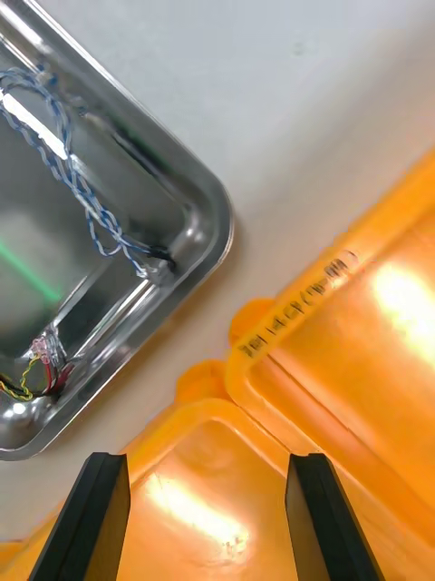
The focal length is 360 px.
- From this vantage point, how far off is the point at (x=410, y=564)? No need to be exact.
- About 24 cm.
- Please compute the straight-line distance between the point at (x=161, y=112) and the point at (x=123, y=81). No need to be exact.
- About 3 cm.
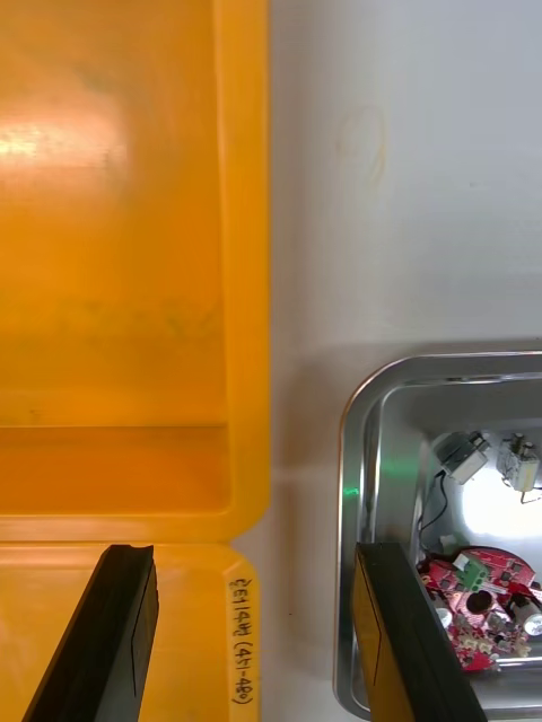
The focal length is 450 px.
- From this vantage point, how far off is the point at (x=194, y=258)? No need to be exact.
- About 21 cm.
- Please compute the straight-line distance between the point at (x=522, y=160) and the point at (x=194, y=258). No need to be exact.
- About 16 cm.
